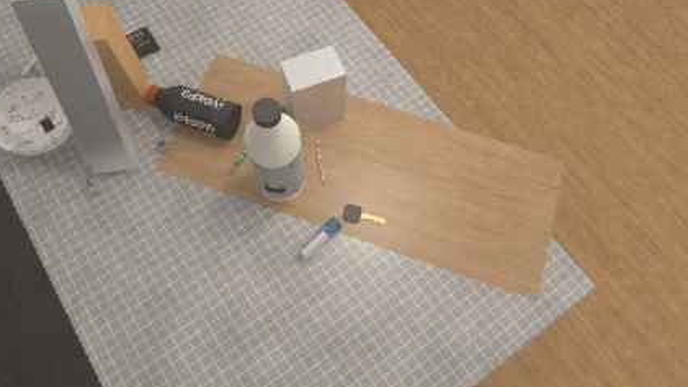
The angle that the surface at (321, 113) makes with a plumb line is 0 degrees.
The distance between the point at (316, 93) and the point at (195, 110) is 170 mm.
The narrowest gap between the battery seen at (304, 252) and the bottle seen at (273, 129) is 57 mm.
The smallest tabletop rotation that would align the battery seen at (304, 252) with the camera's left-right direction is 45 degrees.
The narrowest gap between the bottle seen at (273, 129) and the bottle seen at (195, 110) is 60 mm.
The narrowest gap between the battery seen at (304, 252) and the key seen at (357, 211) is 9 mm.
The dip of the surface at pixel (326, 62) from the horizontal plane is 0 degrees.
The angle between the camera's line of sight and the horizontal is 69 degrees.
